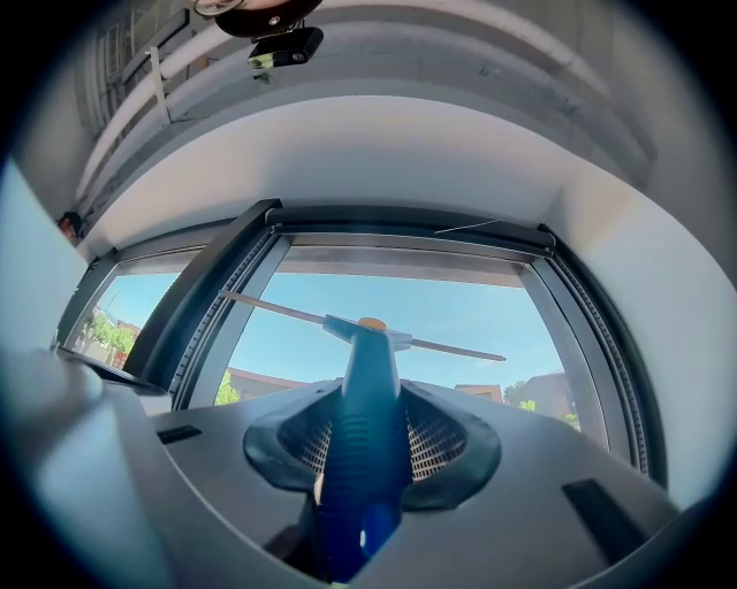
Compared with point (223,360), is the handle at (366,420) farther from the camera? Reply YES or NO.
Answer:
NO
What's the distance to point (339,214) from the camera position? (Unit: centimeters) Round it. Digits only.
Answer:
38
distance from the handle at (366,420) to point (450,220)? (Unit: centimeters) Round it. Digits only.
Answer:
43
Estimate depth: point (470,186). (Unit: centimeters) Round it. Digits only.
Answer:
39
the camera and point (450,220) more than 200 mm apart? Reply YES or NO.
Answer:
YES
